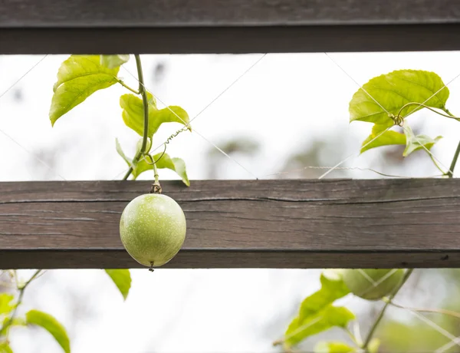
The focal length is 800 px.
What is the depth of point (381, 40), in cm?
61.7
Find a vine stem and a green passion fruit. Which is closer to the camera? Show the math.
Vine stem: pixel (145, 113), depth ≈ 77.1 cm
Green passion fruit: pixel (152, 229), depth ≈ 68.0 cm
Comparison: 68.0 < 77.1
Closer: green passion fruit
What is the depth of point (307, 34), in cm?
60.8
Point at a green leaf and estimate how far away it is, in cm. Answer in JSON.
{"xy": [396, 95], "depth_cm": 79.1}
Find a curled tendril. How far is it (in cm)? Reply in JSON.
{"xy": [165, 146], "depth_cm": 74.6}
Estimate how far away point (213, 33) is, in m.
0.607
